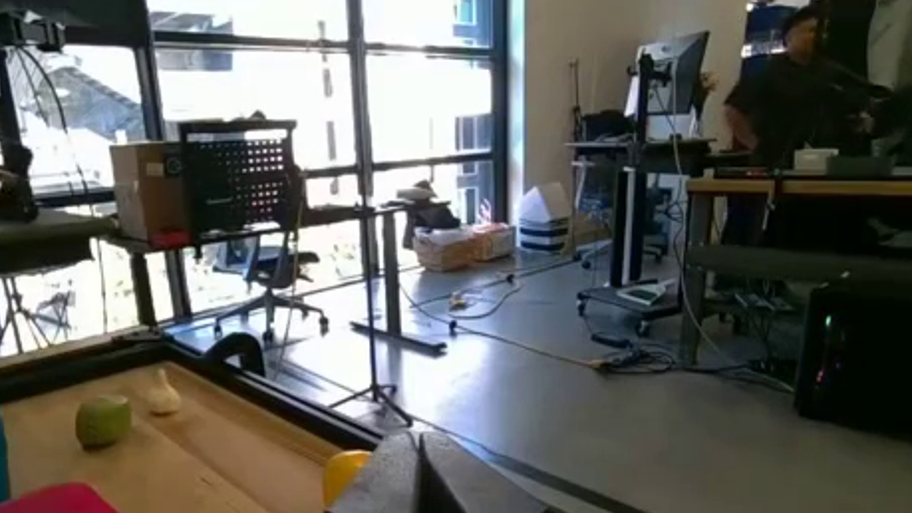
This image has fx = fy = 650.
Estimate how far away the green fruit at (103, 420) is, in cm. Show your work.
True span ~ 4.4 cm
Edge pixels: (103, 396), (103, 446)
Span in the image = 446 - 396 = 50 px
Distance = focal length * true span / span in the image = 650 * 4.4 / 50 = 57.2 cm
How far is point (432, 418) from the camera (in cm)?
259.3
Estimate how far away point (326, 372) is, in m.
3.146
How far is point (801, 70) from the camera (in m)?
2.534
